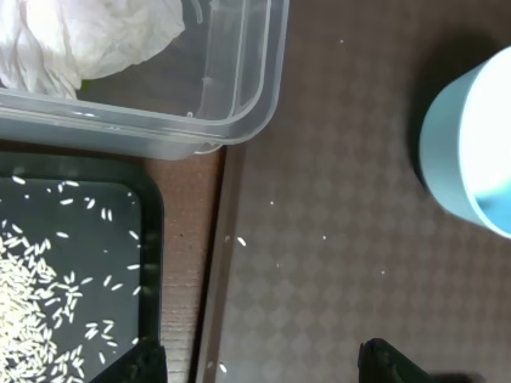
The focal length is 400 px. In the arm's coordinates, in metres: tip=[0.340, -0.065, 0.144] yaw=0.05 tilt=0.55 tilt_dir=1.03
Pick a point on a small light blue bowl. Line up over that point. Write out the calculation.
Small light blue bowl: at (499, 181)
Where the gripper would land: (179, 272)
Gap right in the image ≈ 0.231 m
Gap up in the image ≈ 0.062 m
Image right, in the arm's axes = (cos(yaw), sin(yaw)) = (cos(0.05), sin(0.05)) = (0.999, 0.050)
Image up, in the arm's axes = (-sin(yaw), cos(yaw)) = (-0.050, 0.999)
Move = gap right × image right + gap up × image up = 0.231 × (0.999, 0.050) + 0.062 × (-0.050, 0.999) = (0.228, 0.073) m
Goal = tip + move = (0.340, -0.065) + (0.228, 0.073) = (0.568, 0.008) m
Length of the move = √(0.228² + 0.073²) = 0.239 m
Lined up before moving (within 0.02 m)? 0.239 ≥ 0.02, so no
